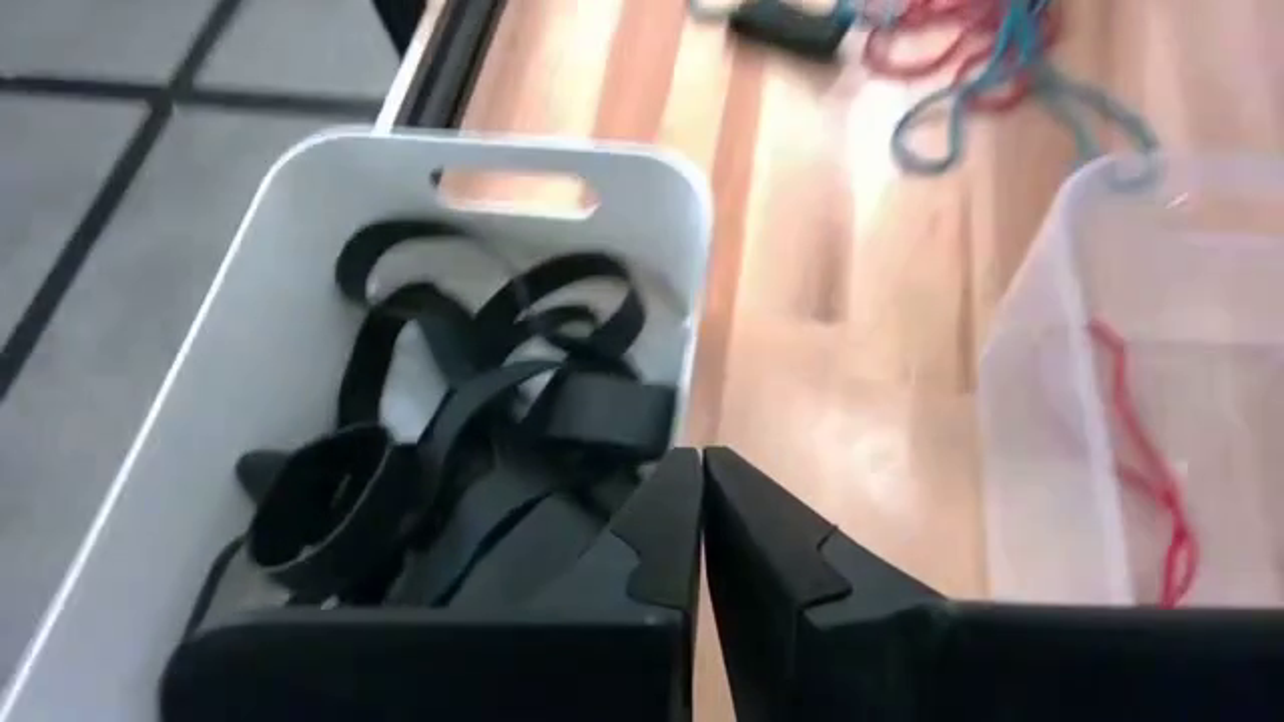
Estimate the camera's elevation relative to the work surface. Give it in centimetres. It's 22.9 cm up.
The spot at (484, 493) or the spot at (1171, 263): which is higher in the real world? The spot at (484, 493) is higher.
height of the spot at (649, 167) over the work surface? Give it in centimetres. Its height is 7.8 cm.
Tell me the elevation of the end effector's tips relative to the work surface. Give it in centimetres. The tips are 12.0 cm up.
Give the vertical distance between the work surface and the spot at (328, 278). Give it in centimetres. Its height is 4.6 cm.
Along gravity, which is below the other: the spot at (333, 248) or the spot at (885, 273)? The spot at (885, 273) is lower.
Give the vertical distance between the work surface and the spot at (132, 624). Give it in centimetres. Its height is 6.3 cm.
